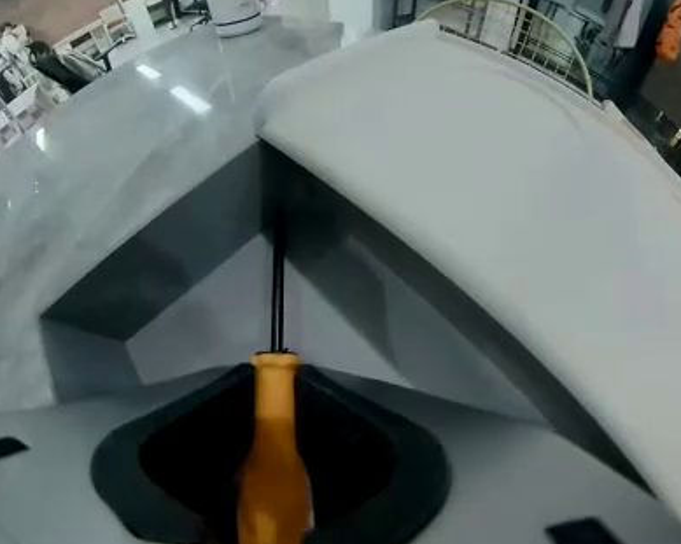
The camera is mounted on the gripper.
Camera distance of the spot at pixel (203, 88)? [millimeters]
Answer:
225
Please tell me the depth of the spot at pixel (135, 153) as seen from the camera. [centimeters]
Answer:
17.8
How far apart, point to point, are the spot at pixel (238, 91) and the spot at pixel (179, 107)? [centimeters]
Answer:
6.6
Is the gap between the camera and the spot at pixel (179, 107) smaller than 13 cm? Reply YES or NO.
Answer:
NO
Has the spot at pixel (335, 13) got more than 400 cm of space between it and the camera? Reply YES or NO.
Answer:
NO
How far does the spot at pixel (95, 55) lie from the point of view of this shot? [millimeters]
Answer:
2856
